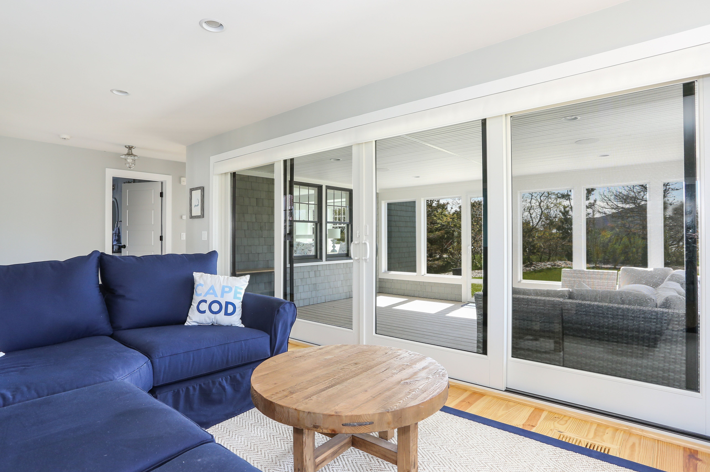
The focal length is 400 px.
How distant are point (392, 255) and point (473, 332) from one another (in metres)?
0.89

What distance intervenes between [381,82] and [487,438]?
106 inches

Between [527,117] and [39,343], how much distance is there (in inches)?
124

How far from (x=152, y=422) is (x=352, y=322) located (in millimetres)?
2360

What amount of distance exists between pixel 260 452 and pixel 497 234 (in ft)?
6.27

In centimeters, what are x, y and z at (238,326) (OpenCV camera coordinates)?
(-78, 61, 263)

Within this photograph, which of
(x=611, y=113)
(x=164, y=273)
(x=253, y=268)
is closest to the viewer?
(x=611, y=113)

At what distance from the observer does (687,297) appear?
2032 mm

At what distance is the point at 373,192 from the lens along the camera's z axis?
3.38m

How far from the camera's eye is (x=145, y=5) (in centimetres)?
229

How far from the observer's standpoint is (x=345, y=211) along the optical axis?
363 centimetres

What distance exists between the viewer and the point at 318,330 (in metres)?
3.77

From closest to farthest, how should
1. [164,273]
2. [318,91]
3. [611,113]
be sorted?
[611,113]
[164,273]
[318,91]

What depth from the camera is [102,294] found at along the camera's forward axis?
2516 mm

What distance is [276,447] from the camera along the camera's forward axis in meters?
1.95

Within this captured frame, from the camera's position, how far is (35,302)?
7.02 feet

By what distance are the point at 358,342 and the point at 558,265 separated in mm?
1724

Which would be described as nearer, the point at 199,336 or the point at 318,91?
the point at 199,336

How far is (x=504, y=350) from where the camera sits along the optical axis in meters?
2.60

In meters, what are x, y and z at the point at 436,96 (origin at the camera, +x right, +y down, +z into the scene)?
(0.60, -1.03, 2.91)

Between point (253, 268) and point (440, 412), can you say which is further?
point (253, 268)

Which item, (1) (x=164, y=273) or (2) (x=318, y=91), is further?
(2) (x=318, y=91)

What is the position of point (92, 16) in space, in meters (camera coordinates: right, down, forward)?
(-1.58, -1.32, 2.40)
